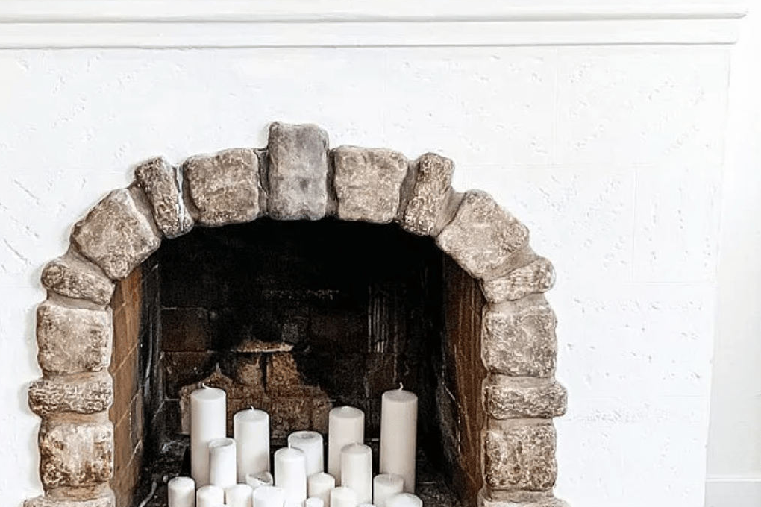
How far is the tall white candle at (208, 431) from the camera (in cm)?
278.7
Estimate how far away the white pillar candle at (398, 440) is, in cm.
276.6
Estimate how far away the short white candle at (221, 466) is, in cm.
272.3
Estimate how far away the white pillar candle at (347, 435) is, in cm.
280.5
